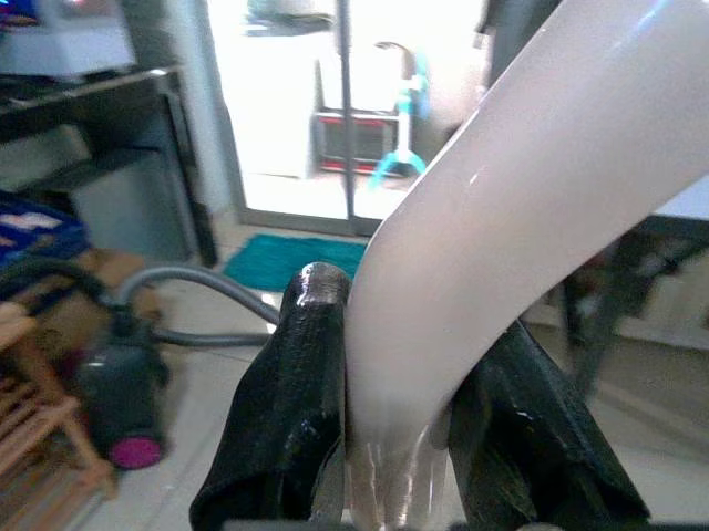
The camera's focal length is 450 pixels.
The distance from the cream curved dustpan handle at x=499, y=221 to point x=108, y=27 is 122.7cm.
The estimated depth of the cream curved dustpan handle at x=499, y=221 from the camera is 5.5cm.
Between point x=99, y=22 and point x=348, y=90, the distance is 69.5cm.
The estimated depth of point x=404, y=394 from the camera is 6.5cm.
The picture puts point x=111, y=408 at a depth of 85.5cm.
In this image, the depth of point x=108, y=27 is roughly 100.8cm.
Along the camera's viewing axis, point x=459, y=375 is 6.2cm out.
Point x=30, y=479 is at a depth of 88.4cm.
